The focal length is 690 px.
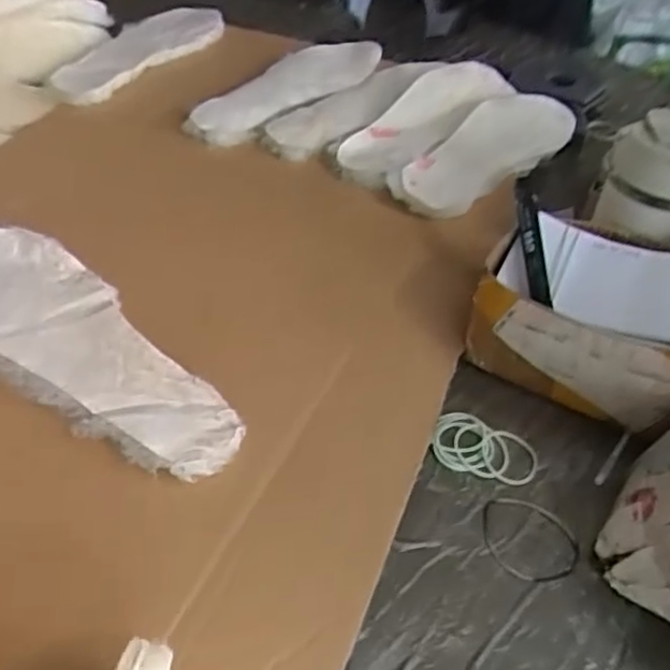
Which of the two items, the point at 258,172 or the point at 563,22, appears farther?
the point at 563,22

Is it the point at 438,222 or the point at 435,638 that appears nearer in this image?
the point at 435,638

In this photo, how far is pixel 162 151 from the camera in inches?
28.09

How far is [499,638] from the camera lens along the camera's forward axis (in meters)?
0.391

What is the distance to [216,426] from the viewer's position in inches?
17.87

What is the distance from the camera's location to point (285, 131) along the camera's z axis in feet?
2.363

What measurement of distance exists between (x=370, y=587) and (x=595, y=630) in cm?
13.2

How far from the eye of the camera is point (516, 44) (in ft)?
3.299

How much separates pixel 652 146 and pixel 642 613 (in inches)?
13.32

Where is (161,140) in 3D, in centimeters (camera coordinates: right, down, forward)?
(-18.3, -20.6, 72.7)

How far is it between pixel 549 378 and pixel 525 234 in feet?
0.364

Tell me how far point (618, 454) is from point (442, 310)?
0.176m

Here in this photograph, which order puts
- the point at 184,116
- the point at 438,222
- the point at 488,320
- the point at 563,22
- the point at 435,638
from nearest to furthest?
1. the point at 435,638
2. the point at 488,320
3. the point at 438,222
4. the point at 184,116
5. the point at 563,22

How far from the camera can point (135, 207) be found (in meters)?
0.669

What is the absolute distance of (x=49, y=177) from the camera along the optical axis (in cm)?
67.5

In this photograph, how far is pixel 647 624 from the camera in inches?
15.94

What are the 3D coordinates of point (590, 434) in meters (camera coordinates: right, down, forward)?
(0.187, 0.073, 0.504)

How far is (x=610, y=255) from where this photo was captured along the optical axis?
536mm

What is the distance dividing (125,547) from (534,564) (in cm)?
24.9

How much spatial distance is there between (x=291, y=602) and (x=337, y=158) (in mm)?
447

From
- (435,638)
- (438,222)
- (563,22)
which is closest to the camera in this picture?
(435,638)

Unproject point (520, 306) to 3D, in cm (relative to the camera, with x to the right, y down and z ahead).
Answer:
(13.0, -2.0, 48.1)

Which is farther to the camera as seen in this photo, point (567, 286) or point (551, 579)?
point (567, 286)
